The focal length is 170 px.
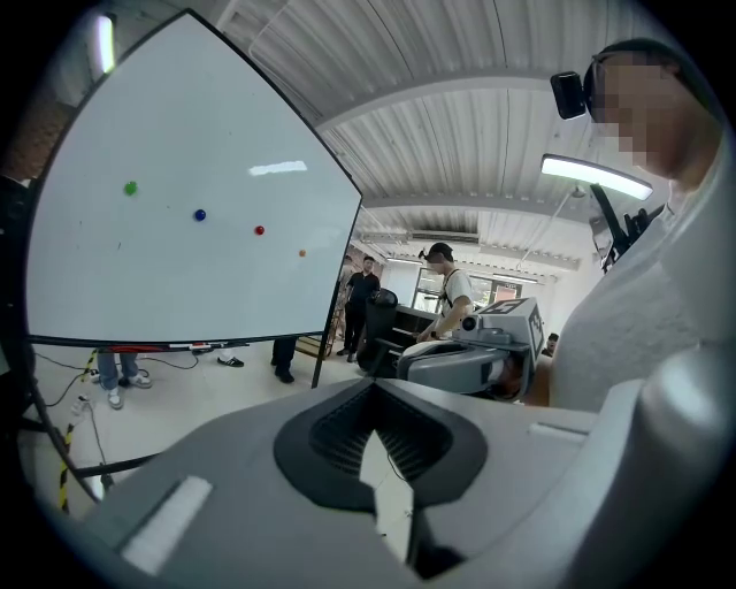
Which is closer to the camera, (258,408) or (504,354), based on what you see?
(258,408)

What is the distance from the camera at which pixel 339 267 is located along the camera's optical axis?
1.022 meters

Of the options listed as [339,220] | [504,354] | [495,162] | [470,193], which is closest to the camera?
[504,354]

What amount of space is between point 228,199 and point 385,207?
286.8 cm

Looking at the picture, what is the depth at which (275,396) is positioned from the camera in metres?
1.137

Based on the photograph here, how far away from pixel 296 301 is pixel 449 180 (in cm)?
270.7

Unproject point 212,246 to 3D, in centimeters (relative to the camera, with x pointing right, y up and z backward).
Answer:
(-45.5, 13.4, -38.8)

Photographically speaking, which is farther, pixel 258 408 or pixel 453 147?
pixel 453 147

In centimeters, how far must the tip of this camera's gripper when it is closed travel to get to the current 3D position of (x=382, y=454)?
123.3

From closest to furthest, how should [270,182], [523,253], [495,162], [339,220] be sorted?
[270,182]
[339,220]
[495,162]
[523,253]

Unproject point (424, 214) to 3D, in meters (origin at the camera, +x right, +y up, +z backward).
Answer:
(1.078, 1.570, -3.190)

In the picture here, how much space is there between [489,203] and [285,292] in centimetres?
285.2

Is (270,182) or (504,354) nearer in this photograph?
(504,354)

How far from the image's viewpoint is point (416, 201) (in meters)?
2.613

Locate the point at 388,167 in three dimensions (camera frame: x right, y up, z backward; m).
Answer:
(0.269, 1.943, -2.320)

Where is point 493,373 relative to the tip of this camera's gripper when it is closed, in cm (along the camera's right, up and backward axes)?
(11.4, -2.6, -3.1)

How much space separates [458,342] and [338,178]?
37.02 inches

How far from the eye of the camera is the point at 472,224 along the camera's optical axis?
9.847 feet

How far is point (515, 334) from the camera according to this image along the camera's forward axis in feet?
0.502

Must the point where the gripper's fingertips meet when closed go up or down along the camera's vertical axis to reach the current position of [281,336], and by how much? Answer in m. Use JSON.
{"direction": "down", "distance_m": 0.137}

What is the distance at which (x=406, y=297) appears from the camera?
4.459m

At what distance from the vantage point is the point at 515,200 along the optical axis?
1.922m

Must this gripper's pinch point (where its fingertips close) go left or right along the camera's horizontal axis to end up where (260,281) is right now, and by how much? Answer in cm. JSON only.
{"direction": "left", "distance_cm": 40.8}

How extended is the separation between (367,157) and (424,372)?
297.3cm

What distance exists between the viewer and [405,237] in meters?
3.860

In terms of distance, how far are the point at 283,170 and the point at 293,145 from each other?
12.0cm

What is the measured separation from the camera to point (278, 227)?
58.4 cm
